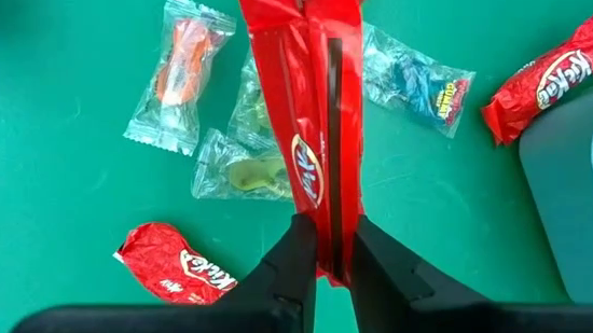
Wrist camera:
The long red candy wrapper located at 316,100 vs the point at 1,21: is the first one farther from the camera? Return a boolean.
false
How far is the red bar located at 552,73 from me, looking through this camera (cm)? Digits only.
18.6
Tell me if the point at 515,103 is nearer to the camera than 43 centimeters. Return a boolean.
true
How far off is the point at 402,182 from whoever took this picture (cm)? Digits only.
20.7
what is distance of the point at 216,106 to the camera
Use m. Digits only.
0.188
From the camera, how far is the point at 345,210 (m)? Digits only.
0.091
